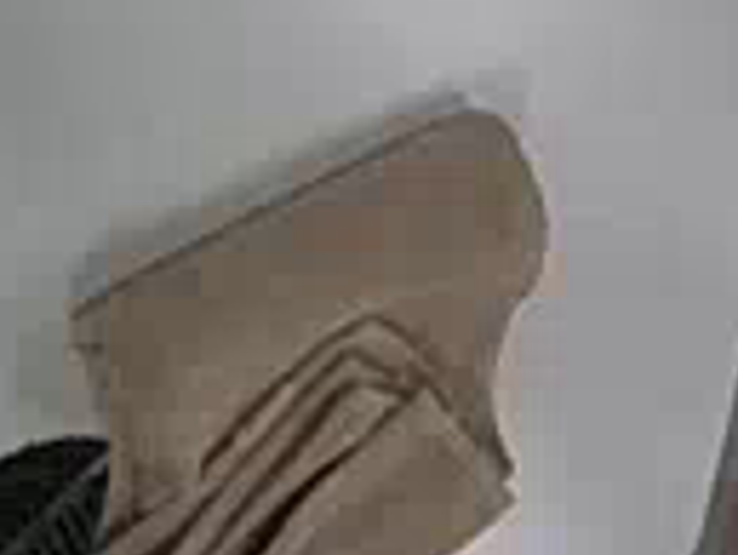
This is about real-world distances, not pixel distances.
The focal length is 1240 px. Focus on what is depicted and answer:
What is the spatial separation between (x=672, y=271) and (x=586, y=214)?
0.114m

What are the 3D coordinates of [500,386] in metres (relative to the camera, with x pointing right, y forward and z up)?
(0.068, 0.629, -0.054)

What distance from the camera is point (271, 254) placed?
0.437 metres

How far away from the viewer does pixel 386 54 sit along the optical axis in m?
0.435

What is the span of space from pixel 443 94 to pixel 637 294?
9.58 inches

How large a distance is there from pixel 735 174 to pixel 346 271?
0.294m

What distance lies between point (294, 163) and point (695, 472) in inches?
21.54

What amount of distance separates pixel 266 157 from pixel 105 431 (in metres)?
0.116

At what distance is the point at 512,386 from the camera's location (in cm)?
63.7

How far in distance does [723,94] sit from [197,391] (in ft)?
0.978

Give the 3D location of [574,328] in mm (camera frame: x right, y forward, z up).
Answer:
(108, 642, -27)

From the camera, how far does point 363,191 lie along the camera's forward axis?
443 millimetres

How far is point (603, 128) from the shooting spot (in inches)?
21.60

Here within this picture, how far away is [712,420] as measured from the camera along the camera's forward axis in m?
0.847

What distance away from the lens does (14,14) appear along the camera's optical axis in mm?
342

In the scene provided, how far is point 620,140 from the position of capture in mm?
562

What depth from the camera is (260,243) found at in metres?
0.436

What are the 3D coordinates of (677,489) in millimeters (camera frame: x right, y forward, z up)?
(223, 883, -152)
